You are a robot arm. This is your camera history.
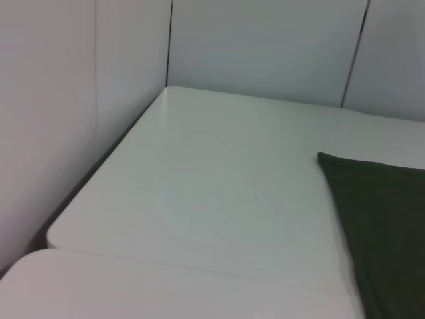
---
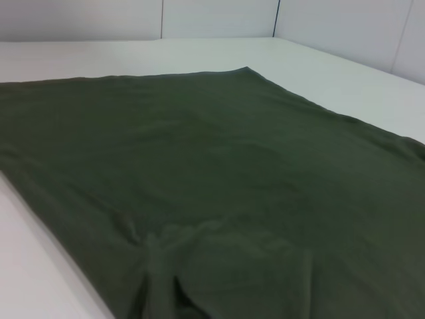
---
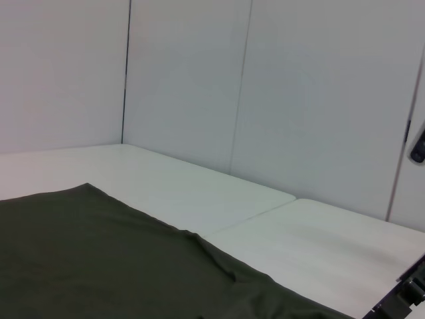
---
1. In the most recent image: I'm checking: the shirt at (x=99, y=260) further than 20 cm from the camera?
Yes.
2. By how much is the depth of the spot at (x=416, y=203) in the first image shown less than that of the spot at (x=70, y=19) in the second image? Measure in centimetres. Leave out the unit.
35.9
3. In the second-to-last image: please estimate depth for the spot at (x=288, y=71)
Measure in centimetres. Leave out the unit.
86.0
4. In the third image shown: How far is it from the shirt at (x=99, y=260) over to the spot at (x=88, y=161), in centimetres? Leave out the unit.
50.2
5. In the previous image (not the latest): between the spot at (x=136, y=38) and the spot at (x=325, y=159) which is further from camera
spot at (x=136, y=38)
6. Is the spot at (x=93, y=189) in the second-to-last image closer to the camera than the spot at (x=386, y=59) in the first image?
Yes.
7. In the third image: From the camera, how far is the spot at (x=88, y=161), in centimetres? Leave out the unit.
97.6
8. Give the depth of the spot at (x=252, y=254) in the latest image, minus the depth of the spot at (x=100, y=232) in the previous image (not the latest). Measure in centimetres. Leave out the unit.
27.7
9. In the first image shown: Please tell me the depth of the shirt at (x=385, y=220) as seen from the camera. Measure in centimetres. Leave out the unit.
46.0
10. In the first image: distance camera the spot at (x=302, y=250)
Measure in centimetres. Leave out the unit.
39.4
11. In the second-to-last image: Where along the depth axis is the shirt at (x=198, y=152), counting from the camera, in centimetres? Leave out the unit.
45.9
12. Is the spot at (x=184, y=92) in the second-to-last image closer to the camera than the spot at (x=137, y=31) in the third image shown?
Yes.
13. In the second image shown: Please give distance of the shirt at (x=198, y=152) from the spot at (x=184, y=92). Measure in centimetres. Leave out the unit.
21.4
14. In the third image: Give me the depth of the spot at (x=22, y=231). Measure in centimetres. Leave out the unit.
56.8
